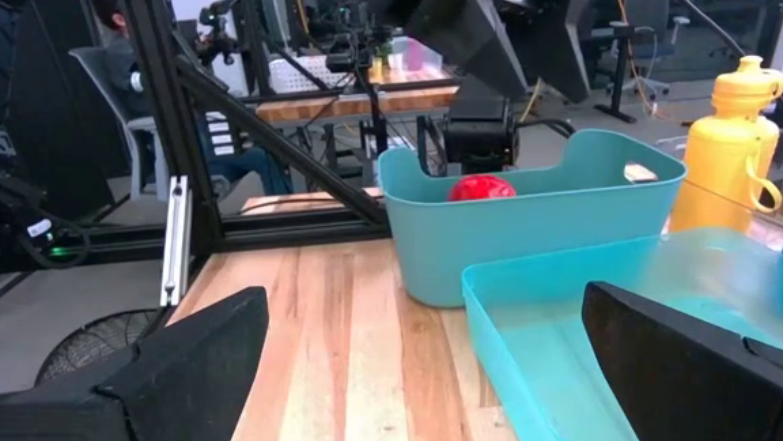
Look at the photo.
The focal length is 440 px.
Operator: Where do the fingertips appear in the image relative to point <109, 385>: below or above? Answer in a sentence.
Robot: The fingertips appear above point <109, 385> in the image.
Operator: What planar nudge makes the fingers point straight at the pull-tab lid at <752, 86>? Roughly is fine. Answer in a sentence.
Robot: Go 31 cm right and 4 cm up.
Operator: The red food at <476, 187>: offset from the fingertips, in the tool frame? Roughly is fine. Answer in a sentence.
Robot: You'd move 7 cm right, 6 cm down and 35 cm forward.
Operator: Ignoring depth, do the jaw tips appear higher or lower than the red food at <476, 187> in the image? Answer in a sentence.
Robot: In the image, the jaw tips appear lower than the red food at <476, 187>.
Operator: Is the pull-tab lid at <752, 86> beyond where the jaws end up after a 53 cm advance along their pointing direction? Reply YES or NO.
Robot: NO.
